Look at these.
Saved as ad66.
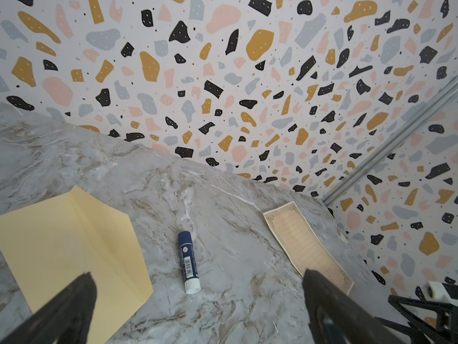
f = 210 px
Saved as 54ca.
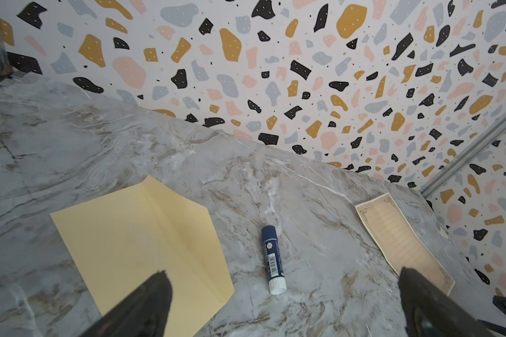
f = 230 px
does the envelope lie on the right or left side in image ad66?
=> left
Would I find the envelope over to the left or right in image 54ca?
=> left
